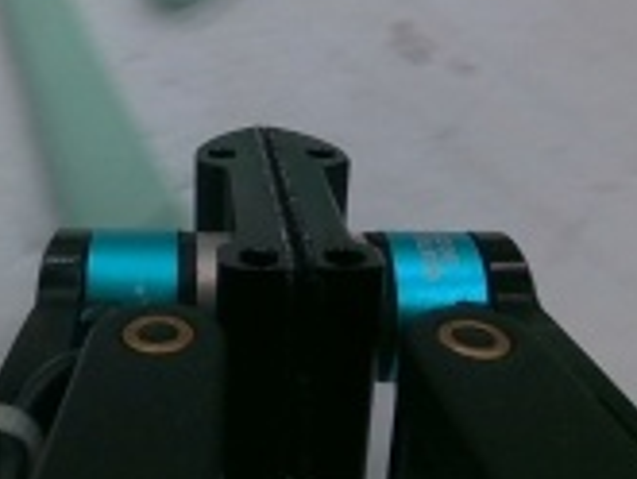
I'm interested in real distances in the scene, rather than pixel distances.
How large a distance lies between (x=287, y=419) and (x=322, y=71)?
0.077m

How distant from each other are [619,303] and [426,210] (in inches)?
1.20

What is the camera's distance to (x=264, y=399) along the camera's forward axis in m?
0.078

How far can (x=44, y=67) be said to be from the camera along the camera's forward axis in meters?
0.133

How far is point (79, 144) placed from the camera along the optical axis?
12.8cm

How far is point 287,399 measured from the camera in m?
0.079

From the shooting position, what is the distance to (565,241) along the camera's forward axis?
13.5cm

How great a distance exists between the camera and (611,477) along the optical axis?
0.056m

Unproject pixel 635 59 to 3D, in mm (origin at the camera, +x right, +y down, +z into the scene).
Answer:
(54, -32, 154)

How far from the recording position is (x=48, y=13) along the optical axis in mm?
138

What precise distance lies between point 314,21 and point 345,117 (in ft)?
0.067

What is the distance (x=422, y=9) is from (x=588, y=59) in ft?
0.097

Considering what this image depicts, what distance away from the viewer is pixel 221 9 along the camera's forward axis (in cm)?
14.4

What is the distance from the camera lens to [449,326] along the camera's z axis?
0.073 m

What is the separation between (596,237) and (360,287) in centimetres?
6.9

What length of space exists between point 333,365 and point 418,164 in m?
0.064

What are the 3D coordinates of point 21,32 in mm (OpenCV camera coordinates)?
(-51, -35, 135)

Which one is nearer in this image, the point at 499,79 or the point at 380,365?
the point at 380,365

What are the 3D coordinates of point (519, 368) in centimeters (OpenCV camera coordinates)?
(1.5, 0.9, 6.7)

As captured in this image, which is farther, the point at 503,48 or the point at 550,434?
the point at 503,48
